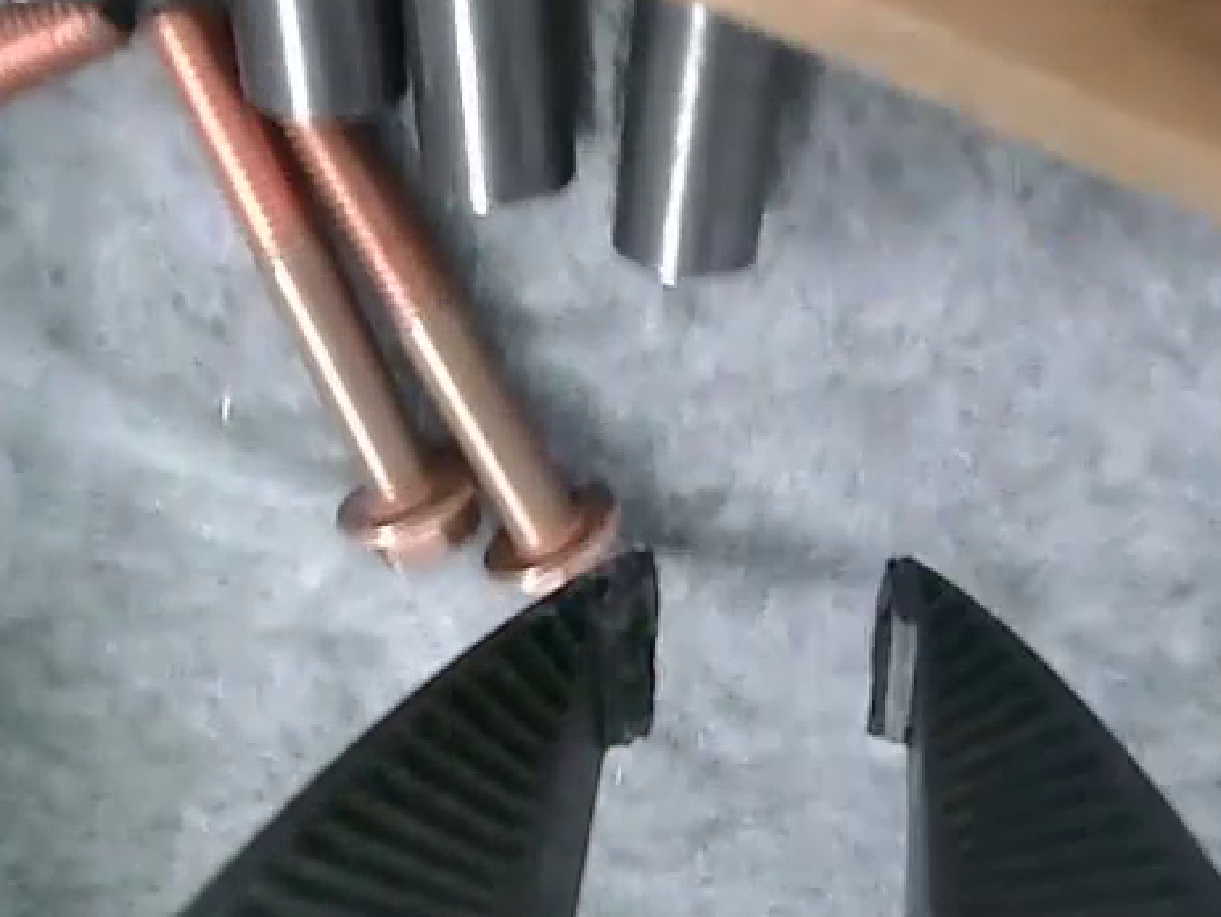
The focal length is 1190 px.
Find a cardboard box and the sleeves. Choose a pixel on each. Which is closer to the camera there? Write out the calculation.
Cardboard box: pixel (958, 62), depth ≈ 10.2 cm
Sleeves: pixel (484, 33), depth ≈ 12.8 cm
Compare the depths: 10.2 < 12.8
Closer to the camera: cardboard box
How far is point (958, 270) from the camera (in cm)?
15.9
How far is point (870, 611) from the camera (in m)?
0.188
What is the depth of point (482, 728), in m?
0.103
